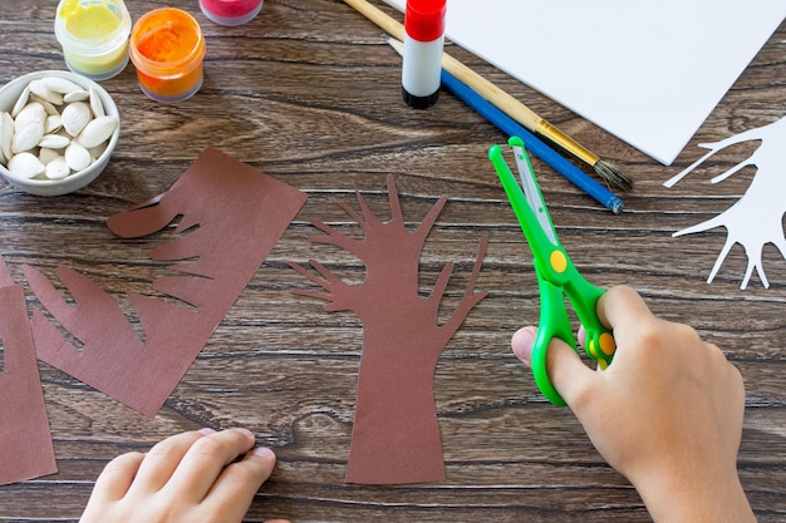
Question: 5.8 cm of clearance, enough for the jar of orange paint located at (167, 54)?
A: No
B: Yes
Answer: B

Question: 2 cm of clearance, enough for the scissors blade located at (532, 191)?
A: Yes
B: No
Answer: A

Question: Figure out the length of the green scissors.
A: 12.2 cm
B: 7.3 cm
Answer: A

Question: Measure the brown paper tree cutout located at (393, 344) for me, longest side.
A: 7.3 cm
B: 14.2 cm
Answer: B

